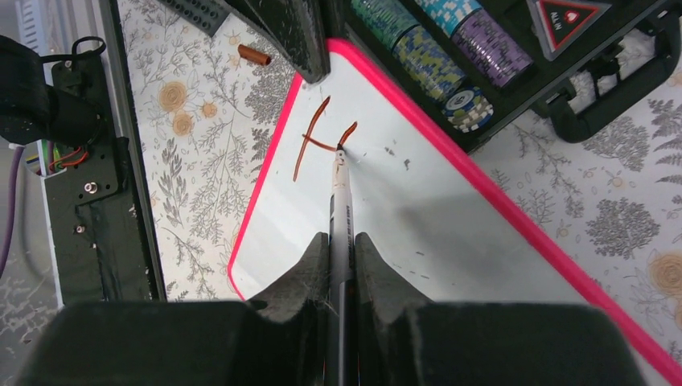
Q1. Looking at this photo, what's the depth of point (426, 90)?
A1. About 32.7 centimetres

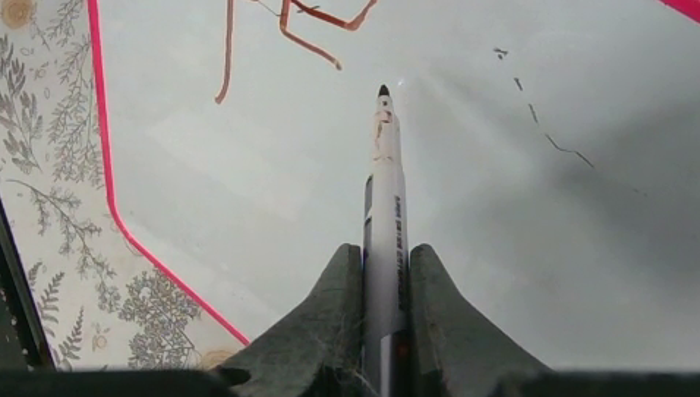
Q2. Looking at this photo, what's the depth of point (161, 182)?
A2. About 35.0 centimetres

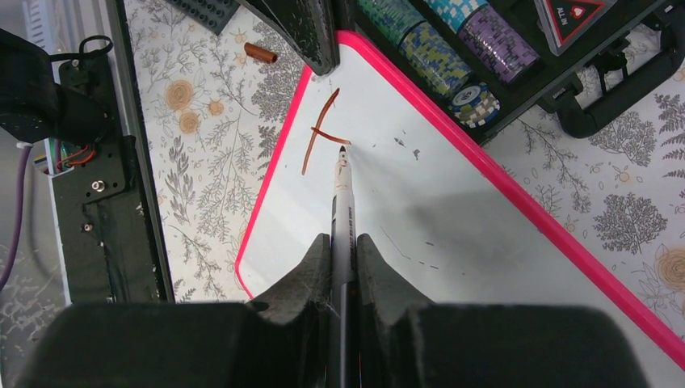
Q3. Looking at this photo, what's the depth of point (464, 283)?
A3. About 17.0 centimetres

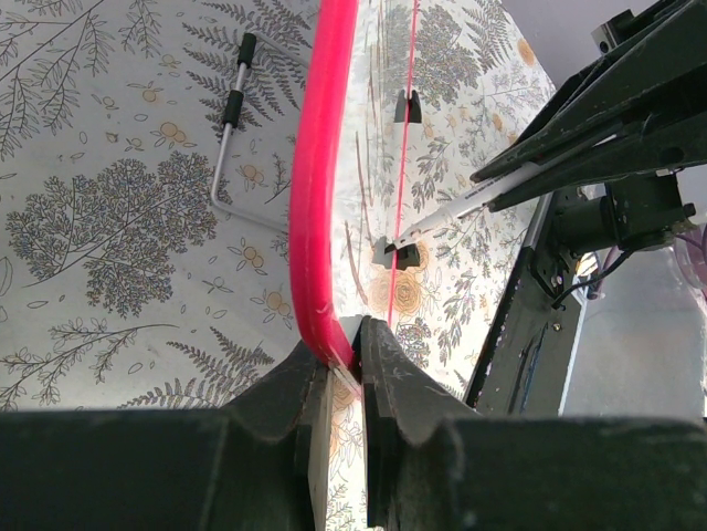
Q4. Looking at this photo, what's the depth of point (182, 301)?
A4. About 29.1 centimetres

